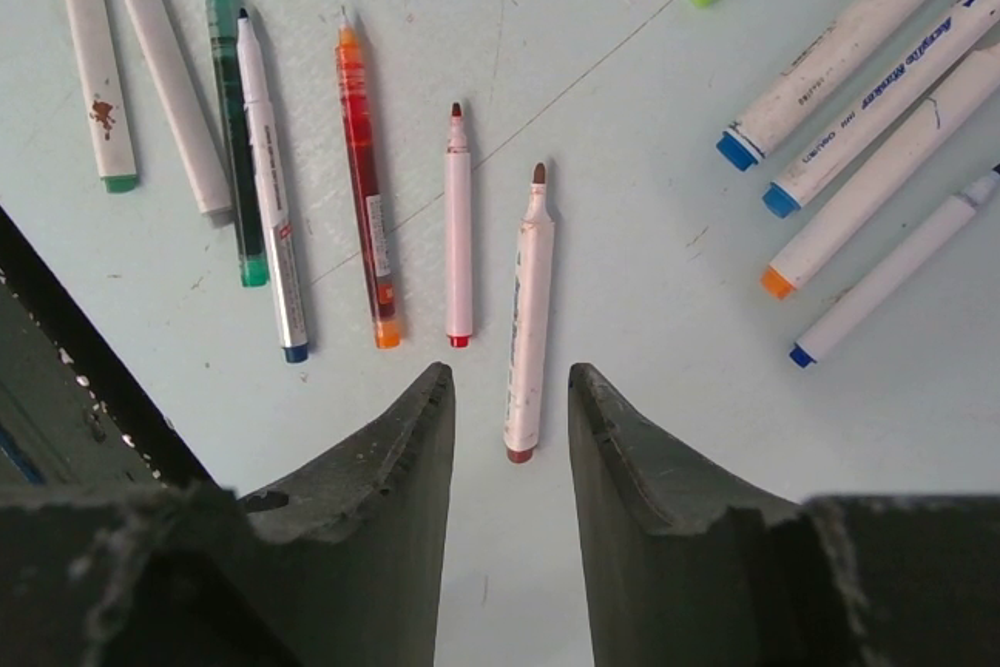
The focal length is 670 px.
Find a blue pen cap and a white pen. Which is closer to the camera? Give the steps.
Blue pen cap: pixel (781, 203), depth ≈ 21.3 cm
White pen: pixel (263, 130), depth ≈ 24.2 cm
Comparison: 21.3 < 24.2
Closer: blue pen cap
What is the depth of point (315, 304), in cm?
26.4
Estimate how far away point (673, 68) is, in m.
0.22
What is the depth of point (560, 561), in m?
0.27
